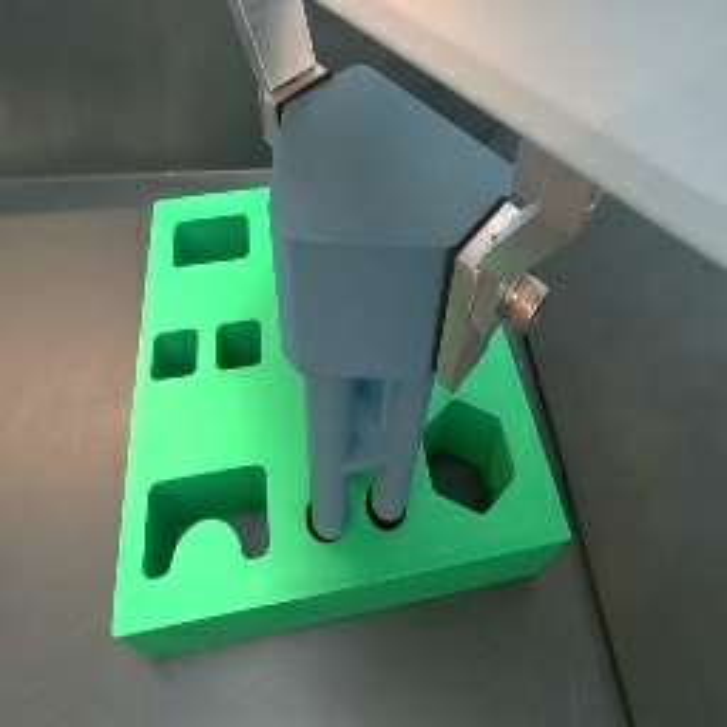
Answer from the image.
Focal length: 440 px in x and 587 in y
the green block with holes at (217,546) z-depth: 22.2 cm
